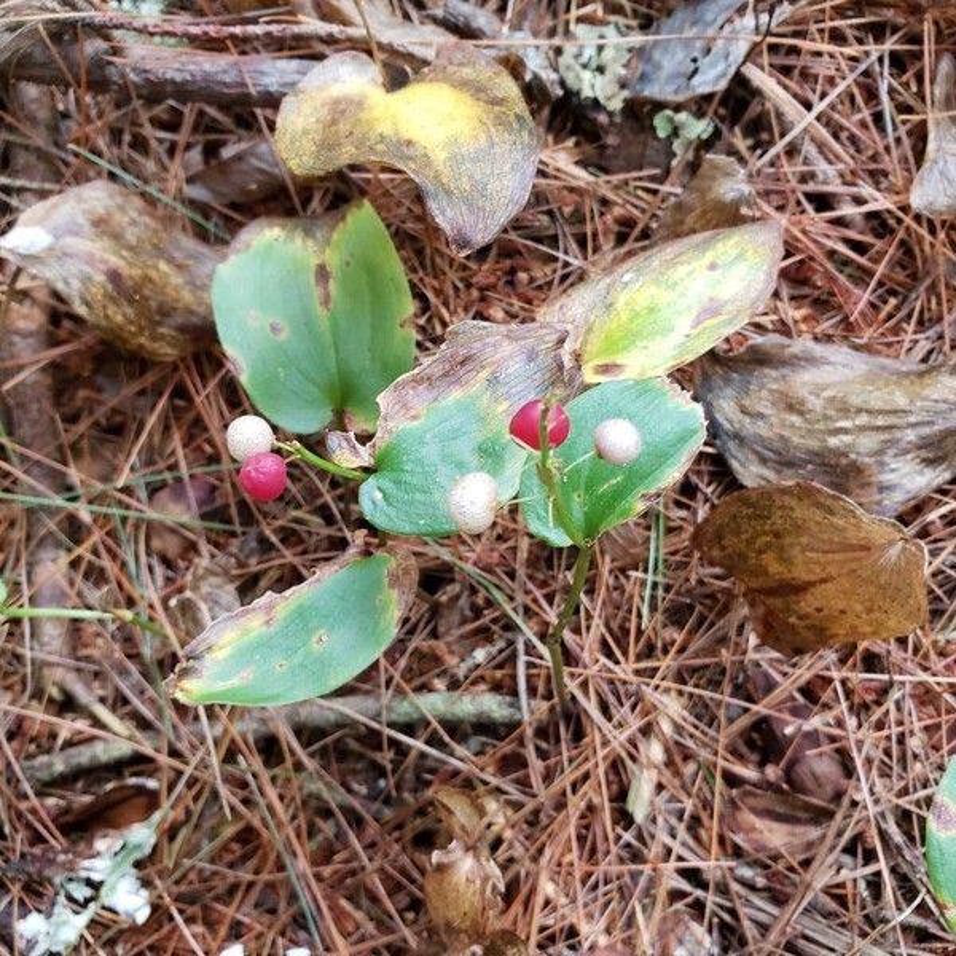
Input: Width of the decaying leaf located at (x=432, y=152) greater than 20 millimetres?
Output: yes
Input: How long is the small stick located at (x=293, y=720) at its longest point?
Output: around 113 millimetres
Input: Measure the straight-line distance from the decaying leaf located at (x=432, y=152) to the green leaf located at (x=671, y=301).
Output: around 59 millimetres
Input: What's the z-distance of the decaying leaf located at (x=432, y=152) from the camera?
Output: around 343 millimetres
Input: The green leaf located at (x=671, y=301) width?
Output: around 24 millimetres
Input: For the log: distance between the thin green stem located at (x=566, y=617) and the small stick located at (x=293, y=720)?
Output: around 80 millimetres
